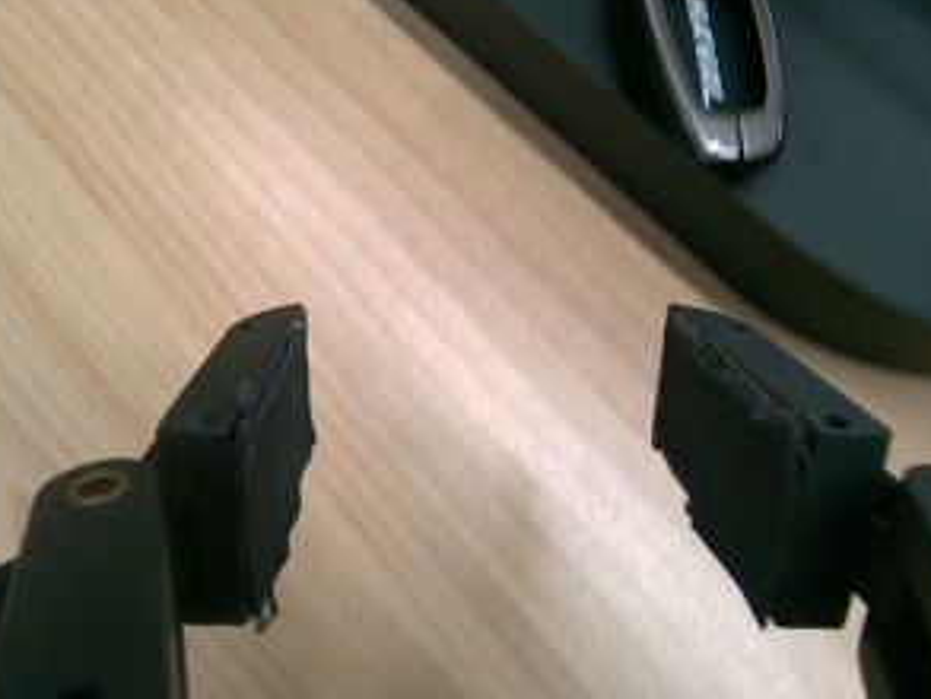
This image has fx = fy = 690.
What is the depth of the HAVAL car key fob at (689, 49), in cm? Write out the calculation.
Actual span ≈ 3.9 cm
Edges: (626, 56), (775, 41)
Apparent span = √((775 - 626)² + (56 - 41)²) = 150 px
Distance = focal length × actual span / apparent span = 690 × 3.9 / 150 = 17.9 cm
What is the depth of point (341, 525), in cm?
16.0
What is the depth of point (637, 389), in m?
0.172
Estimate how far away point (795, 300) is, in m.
0.167
